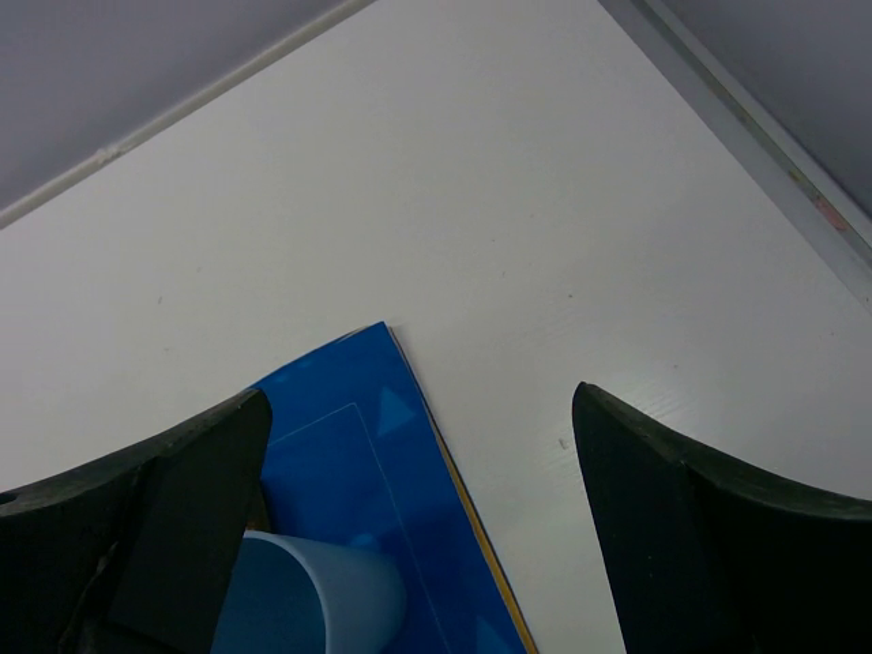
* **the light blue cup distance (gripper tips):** 21 centimetres
